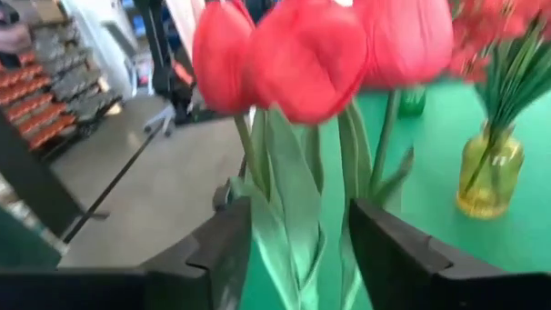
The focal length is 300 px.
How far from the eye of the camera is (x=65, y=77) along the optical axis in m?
3.602

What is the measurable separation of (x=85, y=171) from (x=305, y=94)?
3.277 meters

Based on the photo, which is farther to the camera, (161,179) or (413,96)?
(161,179)

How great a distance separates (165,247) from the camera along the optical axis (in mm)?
1719

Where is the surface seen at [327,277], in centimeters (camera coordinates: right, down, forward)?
(6.9, 16.2, 38.8)

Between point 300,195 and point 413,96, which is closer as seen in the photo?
point 300,195

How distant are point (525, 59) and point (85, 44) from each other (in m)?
4.859

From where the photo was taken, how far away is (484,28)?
0.752 ft

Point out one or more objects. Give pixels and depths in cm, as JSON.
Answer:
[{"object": "green stems", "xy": [297, 221], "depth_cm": 12.3}]

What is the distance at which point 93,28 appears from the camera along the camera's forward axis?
151.55 inches

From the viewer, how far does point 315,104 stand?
0.345 ft

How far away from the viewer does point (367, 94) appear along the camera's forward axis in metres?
0.865

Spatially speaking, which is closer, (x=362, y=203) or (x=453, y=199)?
(x=362, y=203)

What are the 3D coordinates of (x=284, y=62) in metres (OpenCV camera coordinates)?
(0.003, -0.032, 0.102)

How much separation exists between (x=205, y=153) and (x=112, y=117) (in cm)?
229.0

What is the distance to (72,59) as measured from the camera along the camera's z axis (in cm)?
373.5

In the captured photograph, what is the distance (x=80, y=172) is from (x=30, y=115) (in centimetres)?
99.0

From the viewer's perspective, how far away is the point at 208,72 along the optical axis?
115mm
